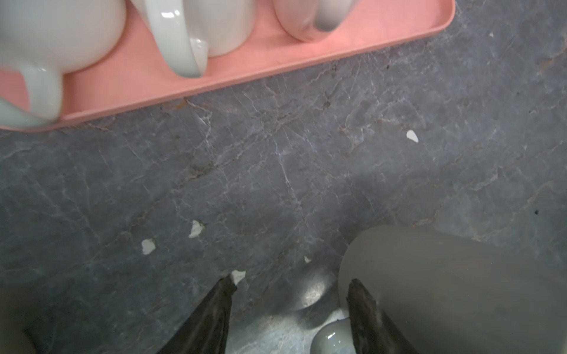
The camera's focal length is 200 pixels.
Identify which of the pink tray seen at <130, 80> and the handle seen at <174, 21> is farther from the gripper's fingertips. The pink tray
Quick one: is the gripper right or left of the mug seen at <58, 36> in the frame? Right
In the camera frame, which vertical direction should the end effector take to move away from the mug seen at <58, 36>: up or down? Down
